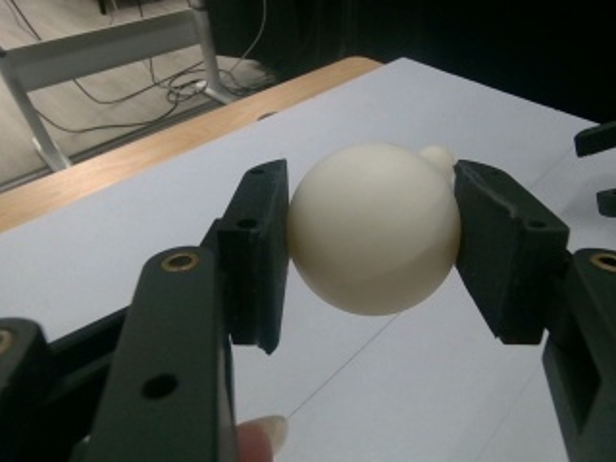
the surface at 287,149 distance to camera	466 mm
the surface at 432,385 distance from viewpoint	254 mm
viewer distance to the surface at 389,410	244 mm
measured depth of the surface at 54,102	2101 mm
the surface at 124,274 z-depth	335 mm
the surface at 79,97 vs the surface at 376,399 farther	The surface at 79,97
